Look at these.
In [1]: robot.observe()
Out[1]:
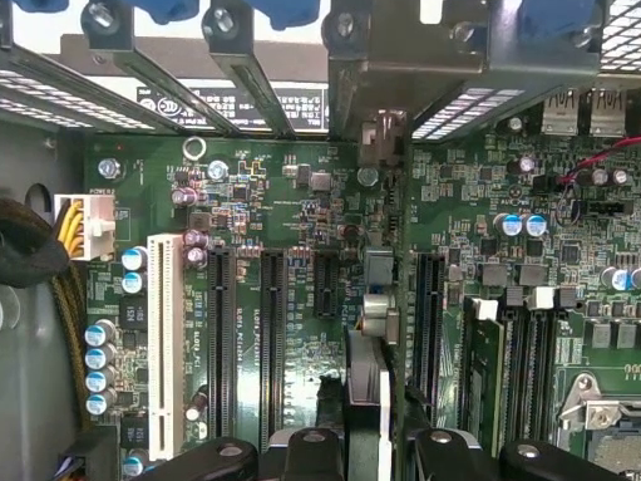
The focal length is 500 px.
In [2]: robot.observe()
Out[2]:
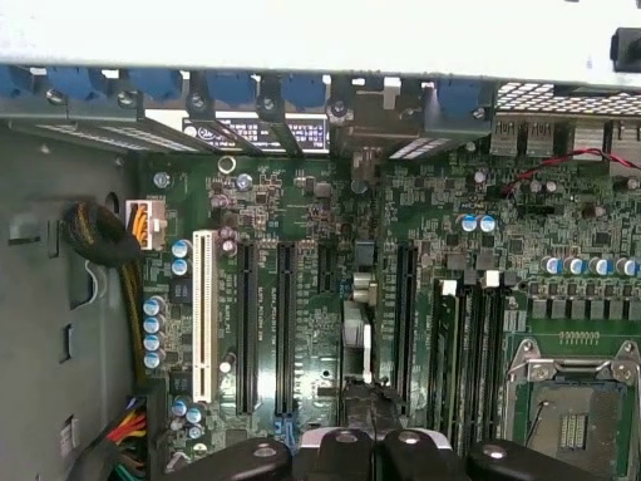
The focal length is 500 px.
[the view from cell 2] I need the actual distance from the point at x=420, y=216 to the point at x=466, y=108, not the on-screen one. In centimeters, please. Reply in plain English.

Roughly 12.1 cm in a straight line.

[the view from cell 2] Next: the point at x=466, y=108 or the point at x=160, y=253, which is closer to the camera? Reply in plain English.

The point at x=466, y=108, I think.

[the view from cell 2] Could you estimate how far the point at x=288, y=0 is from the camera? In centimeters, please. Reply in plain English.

It's about 10.0 cm away.

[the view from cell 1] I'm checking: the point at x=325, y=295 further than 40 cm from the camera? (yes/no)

no

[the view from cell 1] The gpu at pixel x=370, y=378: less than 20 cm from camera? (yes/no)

yes

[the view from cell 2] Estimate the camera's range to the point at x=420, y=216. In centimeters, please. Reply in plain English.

I'd estimate 25.3 cm.

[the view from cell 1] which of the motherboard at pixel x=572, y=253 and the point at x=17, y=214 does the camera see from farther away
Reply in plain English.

It's the motherboard at pixel x=572, y=253.

